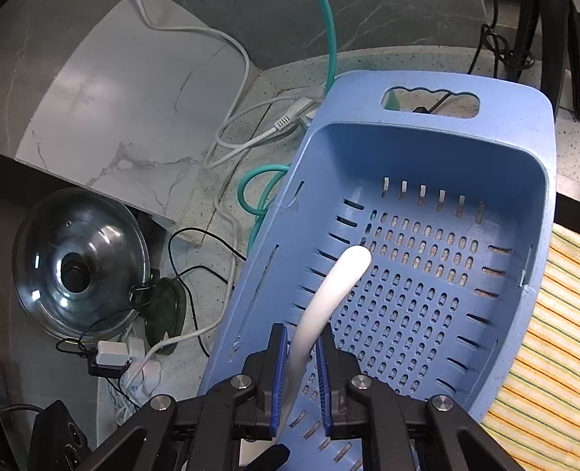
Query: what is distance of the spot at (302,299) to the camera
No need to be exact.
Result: Approx. 23 cm
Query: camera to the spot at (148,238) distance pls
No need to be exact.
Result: Approx. 47 cm
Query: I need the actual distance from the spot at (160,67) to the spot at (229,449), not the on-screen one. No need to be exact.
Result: Approx. 41 cm
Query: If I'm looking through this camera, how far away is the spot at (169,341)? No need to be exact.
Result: Approx. 26 cm
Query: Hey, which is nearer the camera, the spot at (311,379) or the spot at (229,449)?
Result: The spot at (229,449)
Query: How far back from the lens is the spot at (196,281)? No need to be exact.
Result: Approx. 37 cm
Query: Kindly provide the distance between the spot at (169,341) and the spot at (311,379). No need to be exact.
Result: Approx. 17 cm
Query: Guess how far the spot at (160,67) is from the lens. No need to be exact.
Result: Approx. 28 cm
